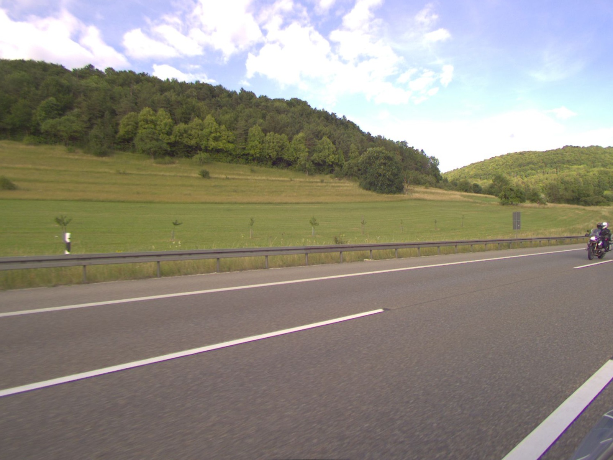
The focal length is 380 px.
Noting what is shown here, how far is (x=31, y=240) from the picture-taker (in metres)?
33.9

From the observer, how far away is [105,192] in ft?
260

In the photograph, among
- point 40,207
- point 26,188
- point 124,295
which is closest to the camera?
point 124,295

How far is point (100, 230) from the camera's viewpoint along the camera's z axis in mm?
42665

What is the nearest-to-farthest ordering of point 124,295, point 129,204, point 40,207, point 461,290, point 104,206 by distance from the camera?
point 124,295
point 461,290
point 40,207
point 104,206
point 129,204

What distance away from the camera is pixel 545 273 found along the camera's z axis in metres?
12.2

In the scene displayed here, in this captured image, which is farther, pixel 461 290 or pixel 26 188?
pixel 26 188

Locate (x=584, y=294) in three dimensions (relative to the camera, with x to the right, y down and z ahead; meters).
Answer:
(6.18, 1.37, 8.40)

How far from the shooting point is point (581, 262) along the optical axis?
15819 millimetres

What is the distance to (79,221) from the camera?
49.3m

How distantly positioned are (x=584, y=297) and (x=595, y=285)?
236cm

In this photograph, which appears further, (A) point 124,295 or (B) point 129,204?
(B) point 129,204

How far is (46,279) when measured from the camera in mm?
10773

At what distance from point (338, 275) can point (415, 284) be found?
96.1 inches

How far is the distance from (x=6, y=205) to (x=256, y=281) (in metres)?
64.2

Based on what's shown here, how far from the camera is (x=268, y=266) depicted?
47.5ft

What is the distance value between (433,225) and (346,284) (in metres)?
70.4

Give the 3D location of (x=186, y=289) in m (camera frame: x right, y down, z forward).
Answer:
(-2.79, 1.33, 8.88)

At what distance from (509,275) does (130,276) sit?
11.5 metres

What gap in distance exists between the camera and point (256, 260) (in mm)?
15092

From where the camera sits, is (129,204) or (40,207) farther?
(129,204)

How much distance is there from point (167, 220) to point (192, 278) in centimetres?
5022

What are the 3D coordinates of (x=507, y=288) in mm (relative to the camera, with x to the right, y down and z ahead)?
(4924, 1368, 9262)
